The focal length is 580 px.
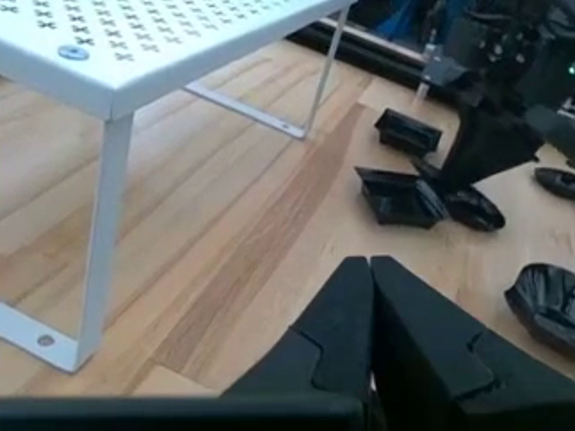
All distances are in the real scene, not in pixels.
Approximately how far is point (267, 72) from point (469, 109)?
263mm

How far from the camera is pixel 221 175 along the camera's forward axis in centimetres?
43.5

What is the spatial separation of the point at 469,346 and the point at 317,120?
51.1 cm

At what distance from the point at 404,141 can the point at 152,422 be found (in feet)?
1.780

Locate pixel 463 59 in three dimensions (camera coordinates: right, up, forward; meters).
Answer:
(0.136, 0.120, 0.430)

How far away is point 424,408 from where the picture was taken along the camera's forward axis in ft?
0.225

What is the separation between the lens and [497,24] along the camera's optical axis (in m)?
0.403

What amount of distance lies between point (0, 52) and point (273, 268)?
20.6 cm

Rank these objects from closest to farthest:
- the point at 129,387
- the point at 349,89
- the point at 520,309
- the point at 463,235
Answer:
the point at 129,387, the point at 520,309, the point at 463,235, the point at 349,89

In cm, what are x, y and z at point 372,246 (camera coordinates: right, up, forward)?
(6.1, -2.2, 40.8)

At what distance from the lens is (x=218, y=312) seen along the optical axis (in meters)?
0.316

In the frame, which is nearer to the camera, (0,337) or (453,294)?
(0,337)

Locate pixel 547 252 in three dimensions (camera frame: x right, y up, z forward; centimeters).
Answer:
(21.9, -3.1, 47.5)

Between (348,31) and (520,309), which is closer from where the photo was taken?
(520,309)

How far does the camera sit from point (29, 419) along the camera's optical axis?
0.118 feet

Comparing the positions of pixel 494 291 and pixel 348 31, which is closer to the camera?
pixel 494 291

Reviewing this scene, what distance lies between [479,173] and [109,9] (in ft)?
1.076

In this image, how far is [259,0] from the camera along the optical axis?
32.0 centimetres

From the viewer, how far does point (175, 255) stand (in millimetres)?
346

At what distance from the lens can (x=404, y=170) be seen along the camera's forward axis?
527 millimetres

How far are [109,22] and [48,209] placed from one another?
0.154 meters

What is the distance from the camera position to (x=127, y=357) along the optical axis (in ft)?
0.910

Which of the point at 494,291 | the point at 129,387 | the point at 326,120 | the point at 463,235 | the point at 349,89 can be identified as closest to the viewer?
the point at 129,387
